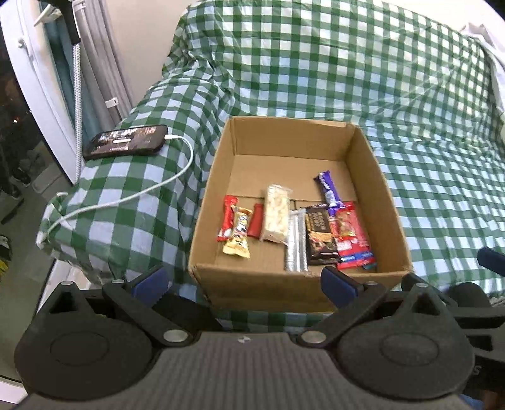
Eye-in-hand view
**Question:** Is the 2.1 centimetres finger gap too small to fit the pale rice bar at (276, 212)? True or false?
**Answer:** True

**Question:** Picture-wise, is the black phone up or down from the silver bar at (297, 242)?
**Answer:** Up

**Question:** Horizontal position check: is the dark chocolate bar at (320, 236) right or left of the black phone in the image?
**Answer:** Right

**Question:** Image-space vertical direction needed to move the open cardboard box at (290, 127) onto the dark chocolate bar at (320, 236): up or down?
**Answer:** Down

